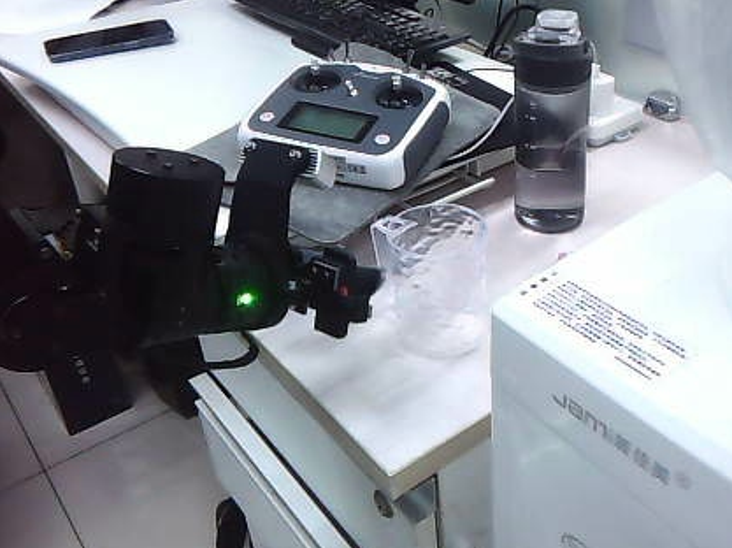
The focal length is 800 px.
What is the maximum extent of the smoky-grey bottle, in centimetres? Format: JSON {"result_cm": 20.7}
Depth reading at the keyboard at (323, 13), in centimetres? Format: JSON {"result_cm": 111.1}
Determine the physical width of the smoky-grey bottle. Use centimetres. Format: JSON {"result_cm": 6.5}
